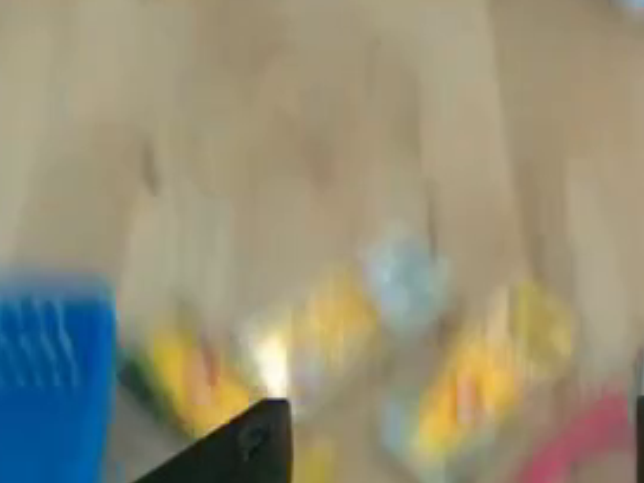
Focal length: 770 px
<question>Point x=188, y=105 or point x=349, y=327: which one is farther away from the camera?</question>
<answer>Point x=188, y=105.</answer>
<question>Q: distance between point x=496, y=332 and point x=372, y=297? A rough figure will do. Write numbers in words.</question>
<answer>Two inches.</answer>
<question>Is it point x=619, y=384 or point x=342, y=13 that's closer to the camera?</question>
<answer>Point x=619, y=384.</answer>
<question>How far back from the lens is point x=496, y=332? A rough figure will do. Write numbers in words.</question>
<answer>Thirteen inches.</answer>
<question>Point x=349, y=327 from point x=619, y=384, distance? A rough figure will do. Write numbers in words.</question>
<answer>Five inches.</answer>
